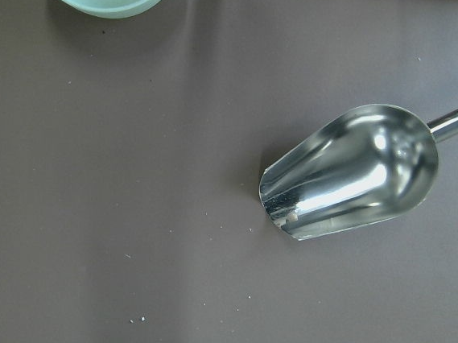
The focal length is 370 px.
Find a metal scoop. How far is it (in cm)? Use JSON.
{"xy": [365, 169], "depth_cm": 32.5}
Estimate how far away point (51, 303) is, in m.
0.353
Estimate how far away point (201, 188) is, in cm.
35.2
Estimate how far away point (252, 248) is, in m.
0.350
